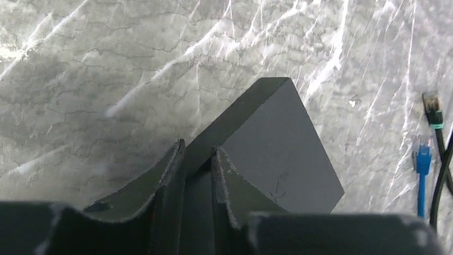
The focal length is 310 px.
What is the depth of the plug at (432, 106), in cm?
31.8
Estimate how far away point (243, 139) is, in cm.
16.2
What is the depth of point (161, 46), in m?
0.160
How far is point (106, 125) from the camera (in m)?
0.149
